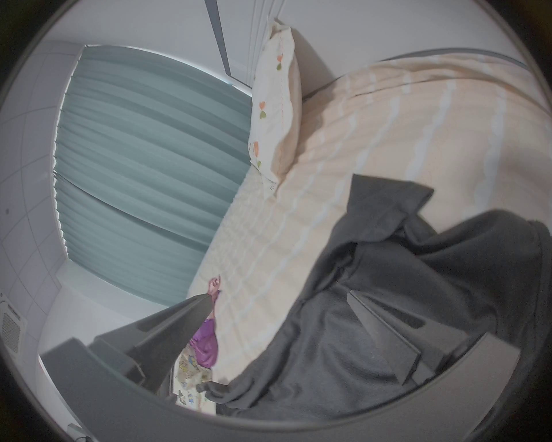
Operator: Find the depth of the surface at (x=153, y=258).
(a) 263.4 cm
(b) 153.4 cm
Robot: b
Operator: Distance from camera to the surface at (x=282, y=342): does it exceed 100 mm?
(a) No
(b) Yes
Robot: b
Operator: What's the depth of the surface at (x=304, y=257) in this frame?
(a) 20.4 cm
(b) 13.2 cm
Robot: a
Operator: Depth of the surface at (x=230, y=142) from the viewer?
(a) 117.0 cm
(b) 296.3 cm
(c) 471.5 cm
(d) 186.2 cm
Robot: a
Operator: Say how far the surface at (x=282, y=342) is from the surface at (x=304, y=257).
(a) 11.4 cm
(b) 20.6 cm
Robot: a
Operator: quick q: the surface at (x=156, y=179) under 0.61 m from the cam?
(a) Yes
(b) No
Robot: b
